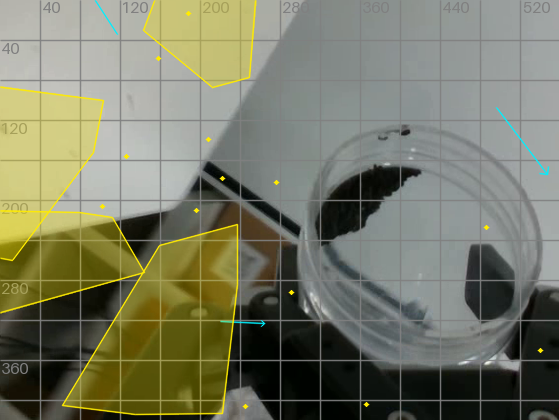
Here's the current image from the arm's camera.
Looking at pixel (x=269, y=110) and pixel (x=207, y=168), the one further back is pixel (x=269, y=110).
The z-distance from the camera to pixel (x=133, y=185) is 64 cm.
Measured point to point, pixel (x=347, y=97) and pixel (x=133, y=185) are 51 cm apart.
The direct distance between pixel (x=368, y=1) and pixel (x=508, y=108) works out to 29 cm.
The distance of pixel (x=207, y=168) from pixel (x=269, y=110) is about 23 cm.
